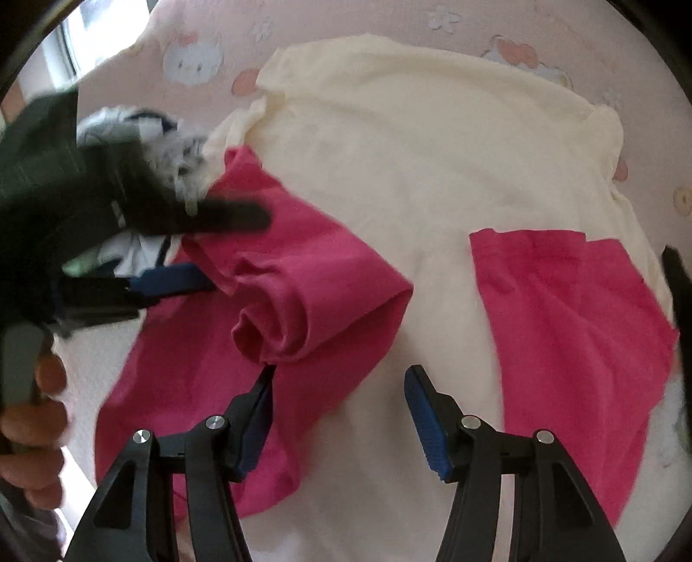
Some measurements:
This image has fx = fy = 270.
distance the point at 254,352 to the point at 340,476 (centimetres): 7
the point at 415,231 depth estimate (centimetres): 16
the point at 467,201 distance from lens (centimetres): 17
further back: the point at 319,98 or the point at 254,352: point at 319,98
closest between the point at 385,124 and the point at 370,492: point at 370,492
